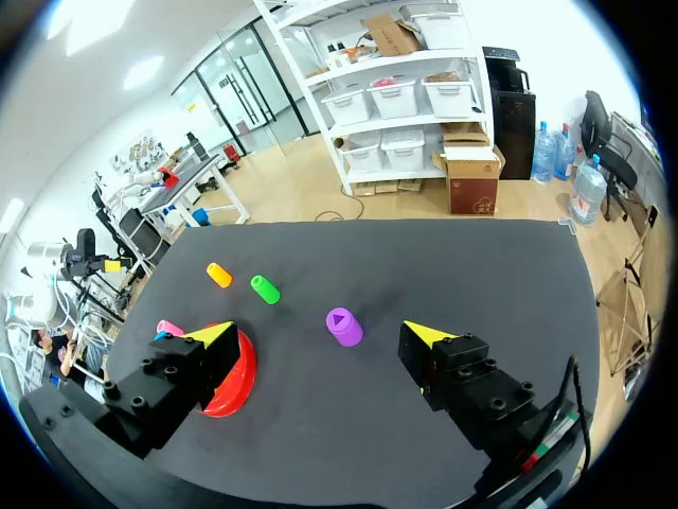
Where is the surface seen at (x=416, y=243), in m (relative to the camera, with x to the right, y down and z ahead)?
(0.147, -0.007, 0.346)

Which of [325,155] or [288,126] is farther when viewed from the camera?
[288,126]

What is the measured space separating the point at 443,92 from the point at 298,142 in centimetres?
302.1

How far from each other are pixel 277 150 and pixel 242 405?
4054 millimetres

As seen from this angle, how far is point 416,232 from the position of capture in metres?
0.360

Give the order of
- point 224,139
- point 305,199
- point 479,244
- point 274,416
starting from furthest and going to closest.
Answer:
point 224,139 → point 305,199 → point 479,244 → point 274,416

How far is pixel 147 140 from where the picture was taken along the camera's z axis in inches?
127.68

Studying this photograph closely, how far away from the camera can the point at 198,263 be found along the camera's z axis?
567 mm

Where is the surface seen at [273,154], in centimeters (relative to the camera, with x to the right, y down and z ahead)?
(-92.3, -163.0, 360.7)

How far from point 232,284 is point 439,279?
0.400 meters

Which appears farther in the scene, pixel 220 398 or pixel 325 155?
pixel 325 155

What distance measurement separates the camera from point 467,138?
107.0 cm

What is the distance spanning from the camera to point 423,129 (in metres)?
1.417

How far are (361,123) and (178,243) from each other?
1349 millimetres

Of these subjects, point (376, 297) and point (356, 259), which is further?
point (356, 259)

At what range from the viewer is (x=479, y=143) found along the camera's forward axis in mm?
1050

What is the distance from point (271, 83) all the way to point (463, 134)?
3.678m

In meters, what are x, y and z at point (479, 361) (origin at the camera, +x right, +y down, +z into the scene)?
(0.058, 0.043, 0.062)

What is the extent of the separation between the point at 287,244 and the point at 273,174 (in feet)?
8.896

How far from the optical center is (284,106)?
3599mm

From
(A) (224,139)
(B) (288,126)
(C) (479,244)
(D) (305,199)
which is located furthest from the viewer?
(A) (224,139)

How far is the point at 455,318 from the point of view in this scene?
0.801ft

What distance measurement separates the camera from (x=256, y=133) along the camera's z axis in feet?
13.393
